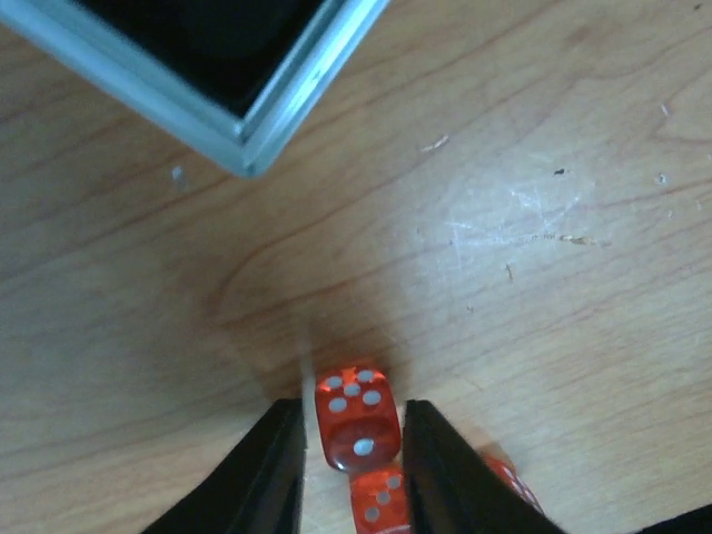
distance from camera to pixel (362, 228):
83 mm
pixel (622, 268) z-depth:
96 mm
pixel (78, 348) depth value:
85 mm
